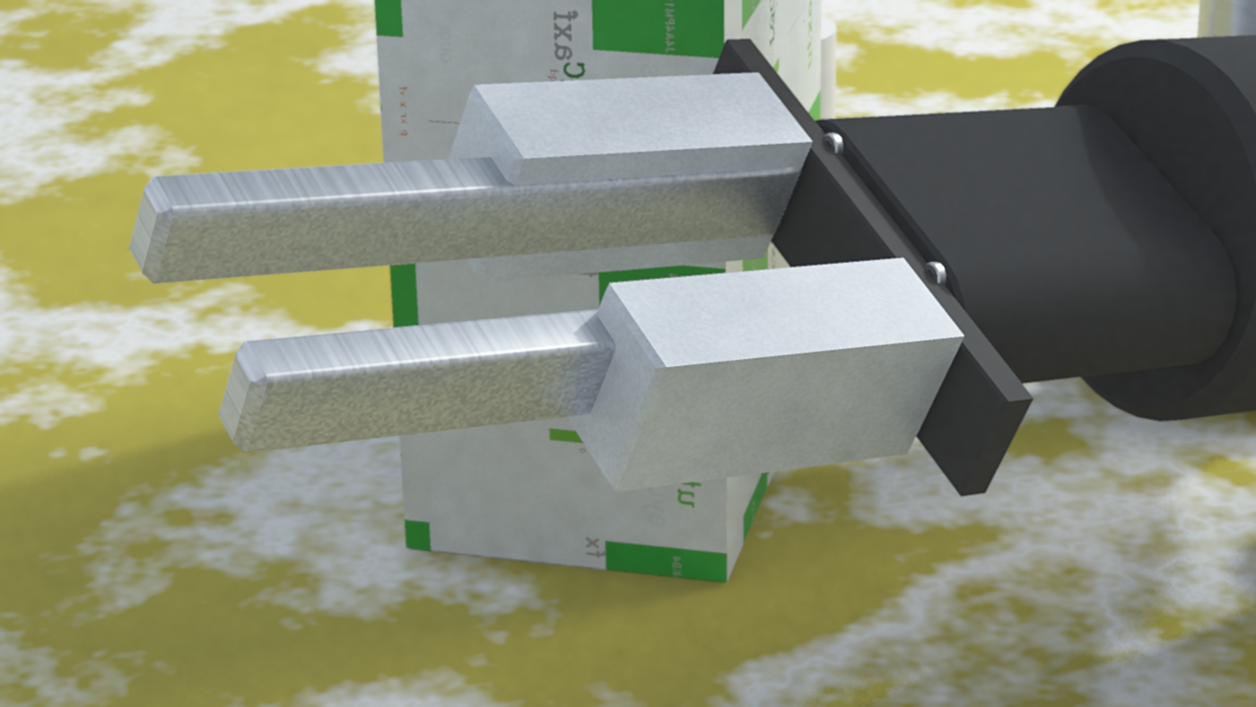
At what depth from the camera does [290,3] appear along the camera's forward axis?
3.022ft

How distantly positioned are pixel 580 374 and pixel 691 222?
0.057 metres

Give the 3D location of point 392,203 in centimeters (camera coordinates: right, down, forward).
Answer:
(-3.6, -2.3, 45.8)

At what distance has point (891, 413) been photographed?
47.1cm

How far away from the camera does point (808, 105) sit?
2.087 feet

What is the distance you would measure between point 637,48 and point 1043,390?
16.5 centimetres

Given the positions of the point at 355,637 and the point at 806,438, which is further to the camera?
the point at 355,637

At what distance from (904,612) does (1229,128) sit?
12.6 centimetres

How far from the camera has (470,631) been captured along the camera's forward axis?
578mm

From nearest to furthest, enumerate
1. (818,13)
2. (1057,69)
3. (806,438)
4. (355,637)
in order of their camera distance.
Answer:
(806,438), (355,637), (818,13), (1057,69)

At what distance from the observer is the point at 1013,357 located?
486 millimetres

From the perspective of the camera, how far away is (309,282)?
0.730 metres

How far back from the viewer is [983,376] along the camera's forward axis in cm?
46.4

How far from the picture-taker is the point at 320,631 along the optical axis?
58.0cm

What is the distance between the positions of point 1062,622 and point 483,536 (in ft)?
0.385

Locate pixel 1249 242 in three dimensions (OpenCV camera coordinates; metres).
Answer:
(0.106, -0.019, 0.506)

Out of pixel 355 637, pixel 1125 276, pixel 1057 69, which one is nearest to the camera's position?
pixel 1125 276

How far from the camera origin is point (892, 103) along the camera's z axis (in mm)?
833

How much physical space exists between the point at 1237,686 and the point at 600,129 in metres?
0.172

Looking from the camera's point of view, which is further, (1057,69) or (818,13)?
(1057,69)

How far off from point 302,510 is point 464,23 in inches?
4.86

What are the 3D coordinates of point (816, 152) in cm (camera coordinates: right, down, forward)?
(3.2, -3.4, 49.8)

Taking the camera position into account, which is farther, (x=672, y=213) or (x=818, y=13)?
(x=818, y=13)
